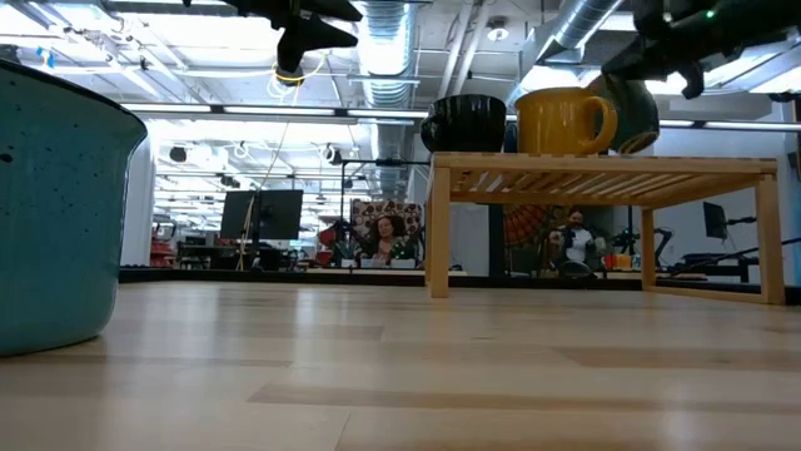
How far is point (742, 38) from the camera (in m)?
0.47
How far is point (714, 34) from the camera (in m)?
0.47
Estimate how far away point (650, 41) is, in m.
0.49
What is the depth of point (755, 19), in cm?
44.5
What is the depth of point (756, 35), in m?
0.46
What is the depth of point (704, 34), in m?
0.48
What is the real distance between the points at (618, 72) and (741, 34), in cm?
14.2
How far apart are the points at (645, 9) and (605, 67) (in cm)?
12.0
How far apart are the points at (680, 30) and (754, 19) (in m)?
0.07
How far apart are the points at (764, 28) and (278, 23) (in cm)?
55.4
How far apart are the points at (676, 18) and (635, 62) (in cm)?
6.3
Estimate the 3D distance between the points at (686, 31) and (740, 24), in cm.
5.1
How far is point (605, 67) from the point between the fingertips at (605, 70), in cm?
1.1
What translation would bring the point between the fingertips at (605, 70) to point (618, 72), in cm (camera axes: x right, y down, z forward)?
1.4, 0.6, -1.2
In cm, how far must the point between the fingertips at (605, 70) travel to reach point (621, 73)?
2.3
